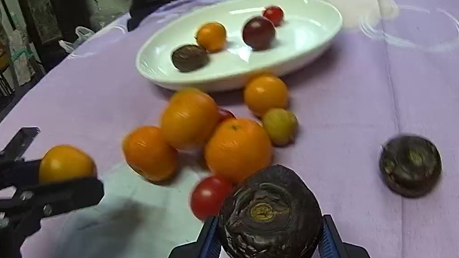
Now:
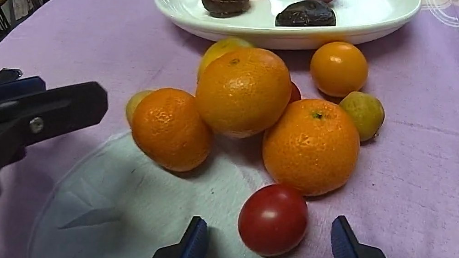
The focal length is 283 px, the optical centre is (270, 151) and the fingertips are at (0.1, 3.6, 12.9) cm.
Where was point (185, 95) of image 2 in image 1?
[154, 128]
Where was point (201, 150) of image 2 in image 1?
[169, 163]
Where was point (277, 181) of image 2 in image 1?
[214, 174]
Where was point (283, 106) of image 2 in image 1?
[211, 125]
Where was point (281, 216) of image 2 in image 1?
[214, 193]
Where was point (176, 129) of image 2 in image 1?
[151, 150]
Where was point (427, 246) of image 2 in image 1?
[335, 211]
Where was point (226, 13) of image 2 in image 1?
[191, 68]
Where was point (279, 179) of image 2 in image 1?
[215, 173]
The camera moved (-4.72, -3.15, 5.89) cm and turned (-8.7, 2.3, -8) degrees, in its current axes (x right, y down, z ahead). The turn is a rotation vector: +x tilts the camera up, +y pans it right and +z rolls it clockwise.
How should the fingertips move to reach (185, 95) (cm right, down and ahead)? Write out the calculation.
In image 1: (154, 128)
Lens distortion: too large to triangulate
Depth by eye ~ 12.9 cm
Right of the camera ~ -4.1 cm
Down from the camera ~ -2.7 cm
From the fingertips = (right, down, depth) - fingertips = (-4.1, -2.7, 12.9) - (0.1, 3.6, 12.9) = (-4.2, -6.3, 0.0) cm
If I closed now, would that point be between the fingertips? no
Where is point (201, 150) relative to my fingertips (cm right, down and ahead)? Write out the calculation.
In image 1: (169, 163)
Lens distortion: small
Without the rotation = (169, 163) rotated by (8.7, -2.3, 8) degrees = (157, 104)
Parallax in y = 104 - 150 = -46 px
Pixels from centre = 104 - 151 = -47 px
Depth = (focal length * move down - pixels from centre * move ahead) / parallax = (283 * (-3.15) - (-47) * 5.89) / (-46) = (-891.45 - (-276.83)) / (-46) = -614.62 / (-46) = 13.4 cm
Right of the camera = (x - centre x) * depth / focal length = (201 - 270) * 13.4 / 283 = -3.3 cm
Down from the camera = (y - centre y) * depth / focal length = (150 - 151) * 13.4 / 283 = 0.0 cm
From the fingertips = (right, down, depth) - fingertips = (-3.3, 0.0, 13.4) - (0.1, 3.6, 12.9) = (-3.4, -3.6, 0.5) cm
If I closed now, would that point be between the fingertips? no
